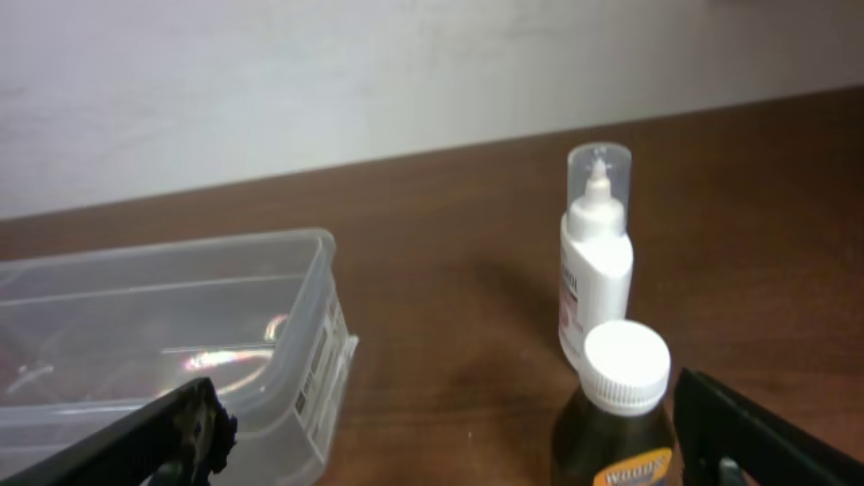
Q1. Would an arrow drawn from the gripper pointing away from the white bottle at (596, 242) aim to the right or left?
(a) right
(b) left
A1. b

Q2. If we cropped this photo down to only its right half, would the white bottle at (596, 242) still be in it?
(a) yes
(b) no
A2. a

